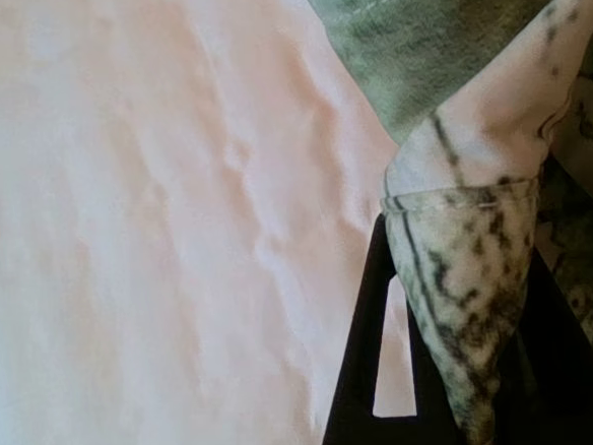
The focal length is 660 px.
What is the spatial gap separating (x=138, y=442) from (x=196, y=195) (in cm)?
16.4

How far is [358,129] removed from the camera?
394mm

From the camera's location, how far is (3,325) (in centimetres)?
49.8

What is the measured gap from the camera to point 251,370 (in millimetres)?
403

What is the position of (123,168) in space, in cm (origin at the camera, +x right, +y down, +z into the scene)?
(-11.7, -3.7, 46.9)

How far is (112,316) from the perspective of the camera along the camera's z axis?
455 millimetres

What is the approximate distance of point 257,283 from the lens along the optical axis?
41.0 centimetres

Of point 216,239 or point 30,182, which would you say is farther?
point 30,182

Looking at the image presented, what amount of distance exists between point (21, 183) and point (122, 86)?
0.353 feet

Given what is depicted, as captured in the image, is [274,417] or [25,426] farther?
[25,426]

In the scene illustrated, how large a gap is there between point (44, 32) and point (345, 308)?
1.049ft

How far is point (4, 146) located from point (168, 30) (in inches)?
6.26

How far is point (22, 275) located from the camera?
49.6 cm

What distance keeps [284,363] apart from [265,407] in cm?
3.0

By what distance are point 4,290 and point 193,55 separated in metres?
0.220

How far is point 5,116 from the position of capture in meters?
0.525

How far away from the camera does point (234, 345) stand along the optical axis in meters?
0.410

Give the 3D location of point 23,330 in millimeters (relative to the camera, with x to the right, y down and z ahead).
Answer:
(-191, 77, 488)

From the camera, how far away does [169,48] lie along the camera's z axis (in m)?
0.465

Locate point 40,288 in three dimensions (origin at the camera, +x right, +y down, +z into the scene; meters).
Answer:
(-0.179, 0.047, 0.487)
